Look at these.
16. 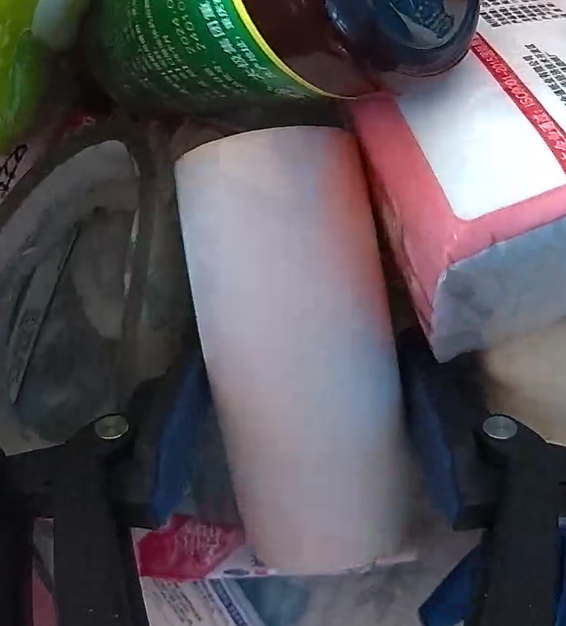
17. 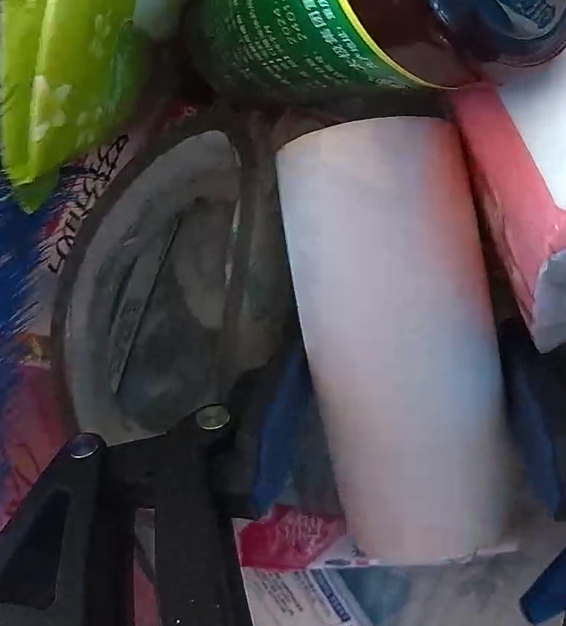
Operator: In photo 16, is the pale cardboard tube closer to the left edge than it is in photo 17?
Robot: Yes.
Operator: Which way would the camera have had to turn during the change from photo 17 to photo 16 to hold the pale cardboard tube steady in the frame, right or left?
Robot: Left.
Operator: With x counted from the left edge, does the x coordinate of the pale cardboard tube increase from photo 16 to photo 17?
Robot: Yes.
